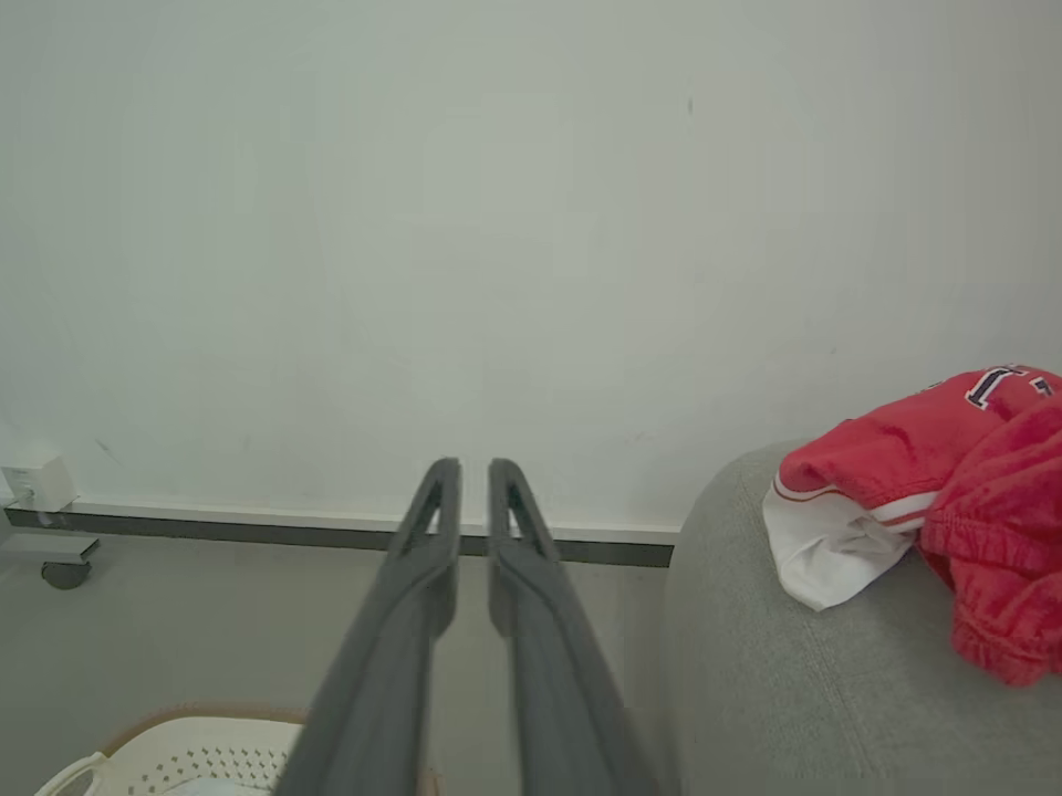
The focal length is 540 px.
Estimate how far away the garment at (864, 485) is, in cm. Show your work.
True size ~ 16.1 cm
Edge pixels: (779, 574), (974, 372)
Apparent size = sqrt((974 - 779)**2 + (574 - 372)**2) = 281 px
Distance from the camera = focal length * true size / apparent size = 540 * 16.1 / 281 = 30.9 cm
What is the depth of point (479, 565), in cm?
79.9
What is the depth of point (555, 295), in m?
0.640
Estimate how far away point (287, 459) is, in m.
0.828
